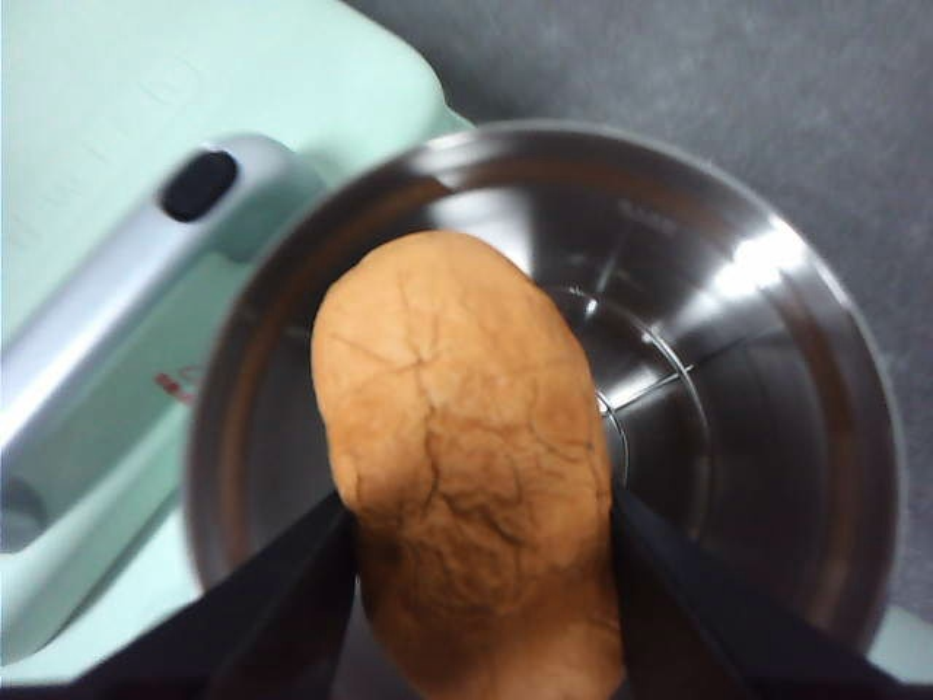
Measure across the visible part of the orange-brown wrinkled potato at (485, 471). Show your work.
True span ≈ 4.4 cm
Endpoints: (343, 501), (605, 446)
Span in the image = sqrt((605 - 343)^2 + (501 - 446)^2) = 268 px
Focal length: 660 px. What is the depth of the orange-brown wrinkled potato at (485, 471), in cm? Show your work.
Depth = focal length * true span / span in the image = 660 * 4.4 / 268 = 10.8 cm
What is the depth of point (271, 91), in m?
0.222
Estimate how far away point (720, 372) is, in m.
0.176
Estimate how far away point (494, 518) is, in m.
0.100
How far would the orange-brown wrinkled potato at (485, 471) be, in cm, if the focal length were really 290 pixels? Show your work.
Depth = focal length * true span / span in the image = 290 * 4.4 / 268 = 4.8 cm
